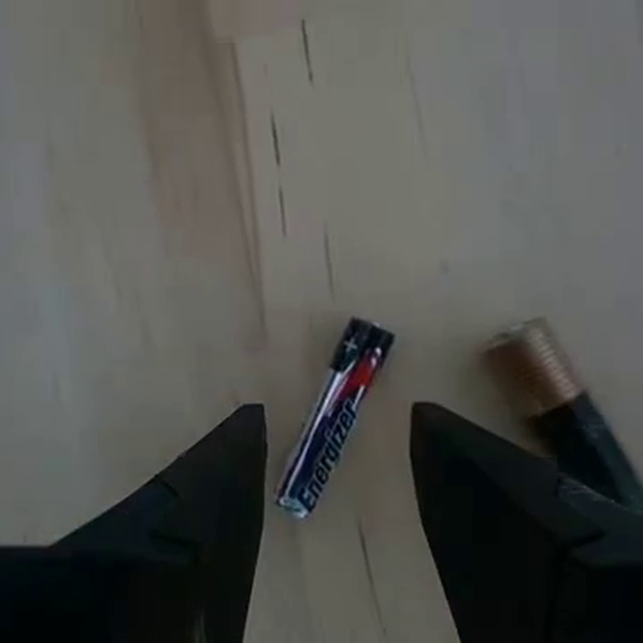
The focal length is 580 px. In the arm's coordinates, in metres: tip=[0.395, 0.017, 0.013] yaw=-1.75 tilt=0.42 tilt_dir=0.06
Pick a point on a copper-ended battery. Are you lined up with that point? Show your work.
Copper-ended battery: at (558, 402)
Going straight down, the gripper lands at: (333, 416)
Error right in the picture: about 0.046 m
Error up in the picture: about 0.003 m
Picture right, in the arm's axes = (cos(yaw), sin(yaw)) = (cos(-1.75), sin(-1.75)) = (-0.178, -0.984)
Picture up, in the arm's axes = (-sin(yaw), cos(yaw)) = (0.984, -0.178)
Move = error right * picture right + error up * picture up = 0.046 * (-0.178, -0.984) + 0.003 * (0.984, -0.178) = (-0.005, -0.046) m
New position = tip + move = (0.395, 0.017) + (-0.005, -0.046) = (0.390, -0.029) m
Distance to move = sqrt((-0.005)^2 + (-0.046)^2) = 0.046 m
Lined up (within 0.02 m)? 0.046 >= 0.02, so no
